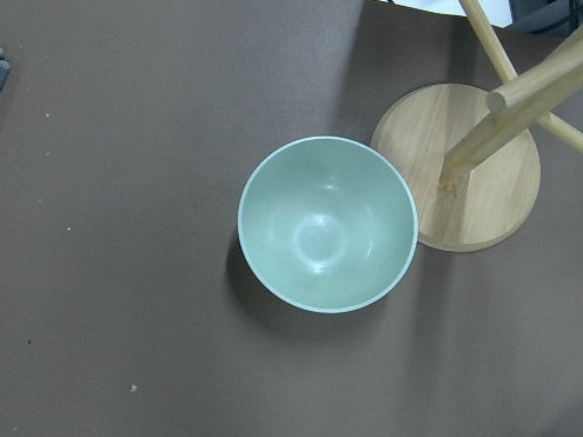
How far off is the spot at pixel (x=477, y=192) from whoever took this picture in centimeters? About 46.4 cm from the camera.
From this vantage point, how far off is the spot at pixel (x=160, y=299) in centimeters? Maybe 43.7 cm.
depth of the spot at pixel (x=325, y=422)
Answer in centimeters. That's 42.5 cm.
